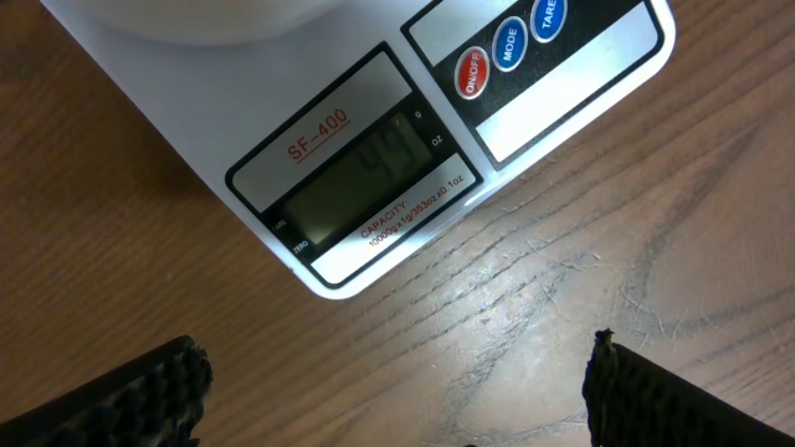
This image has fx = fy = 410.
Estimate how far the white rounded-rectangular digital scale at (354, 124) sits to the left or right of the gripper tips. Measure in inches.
That's 0.5 inches left.

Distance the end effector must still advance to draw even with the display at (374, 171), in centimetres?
5.9 centimetres from the fingertips.

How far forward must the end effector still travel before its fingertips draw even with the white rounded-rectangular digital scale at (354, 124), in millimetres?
The white rounded-rectangular digital scale at (354, 124): 60 millimetres.

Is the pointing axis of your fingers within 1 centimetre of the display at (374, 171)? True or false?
False.

